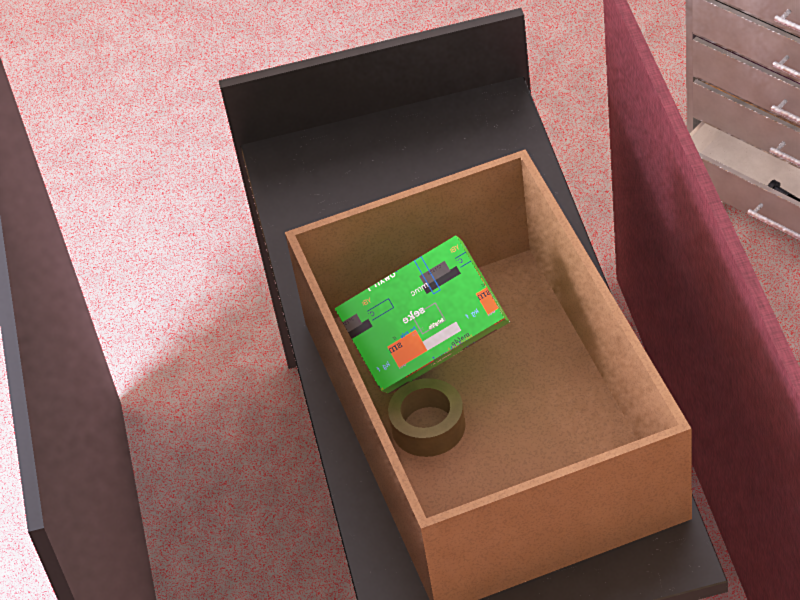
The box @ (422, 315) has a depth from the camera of 10 feet.
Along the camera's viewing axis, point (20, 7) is 16 feet out.
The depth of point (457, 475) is 10 feet.
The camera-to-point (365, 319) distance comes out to 10 feet.
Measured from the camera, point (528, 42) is 15 feet away.
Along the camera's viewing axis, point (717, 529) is 12 feet out.
